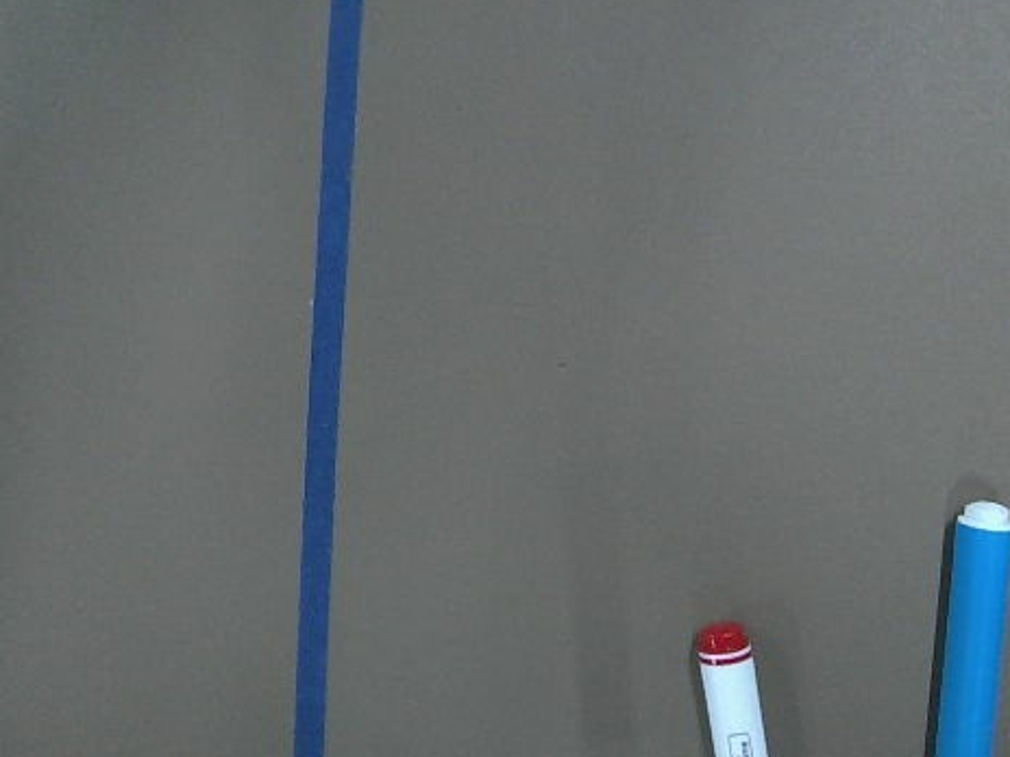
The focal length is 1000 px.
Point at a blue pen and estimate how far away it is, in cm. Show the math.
Pixel: (984, 540)
Endpoints: (941, 705), (995, 710)
Apparent size = sqrt((995 - 941)**2 + (710 - 705)**2) = 54 px
Physical size ~ 1.4 cm
Distance = focal length * physical size / apparent size = 1000 * 1.4 / 54 = 25.9 cm
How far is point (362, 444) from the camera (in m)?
0.308
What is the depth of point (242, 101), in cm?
30.7
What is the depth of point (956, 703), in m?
0.280
